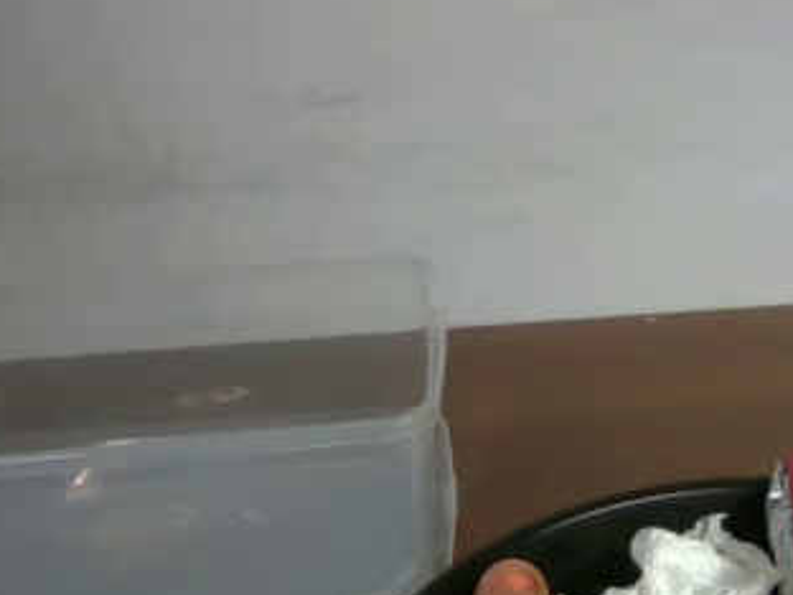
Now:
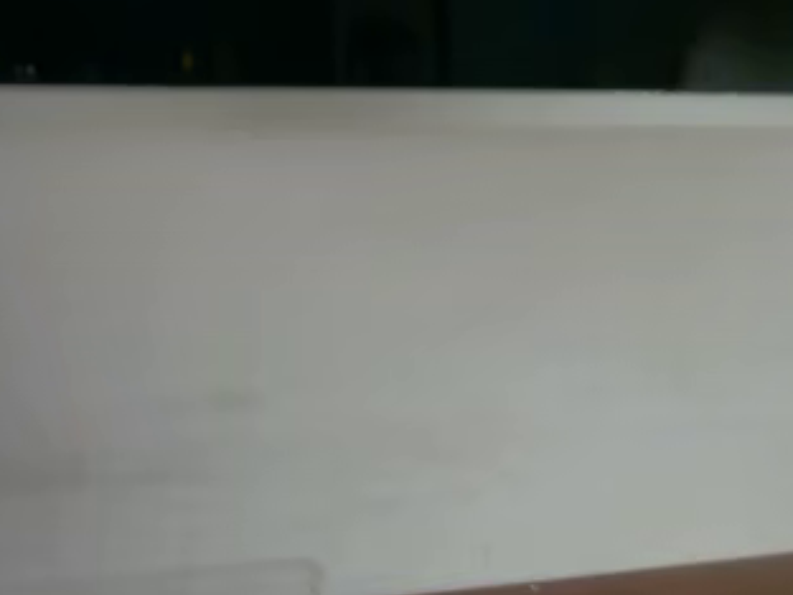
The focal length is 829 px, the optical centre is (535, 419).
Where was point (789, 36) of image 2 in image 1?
out of view
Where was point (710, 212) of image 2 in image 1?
out of view
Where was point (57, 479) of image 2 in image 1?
[154, 184]
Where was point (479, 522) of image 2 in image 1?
[594, 245]
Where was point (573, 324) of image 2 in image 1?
[711, 7]
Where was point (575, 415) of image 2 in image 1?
[707, 123]
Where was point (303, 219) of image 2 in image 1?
out of view
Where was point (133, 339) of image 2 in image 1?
[219, 22]
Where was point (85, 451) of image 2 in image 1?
[179, 153]
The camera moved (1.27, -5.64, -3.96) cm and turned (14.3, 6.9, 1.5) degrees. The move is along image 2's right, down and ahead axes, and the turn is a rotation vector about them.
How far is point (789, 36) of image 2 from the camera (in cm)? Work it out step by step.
Same point in image 1: out of view, so can't triangulate
Estimated depth ~ 65.6 cm
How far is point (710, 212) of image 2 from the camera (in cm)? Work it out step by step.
Same point in image 1: out of view, so can't triangulate
Estimated depth ~ 65.0 cm
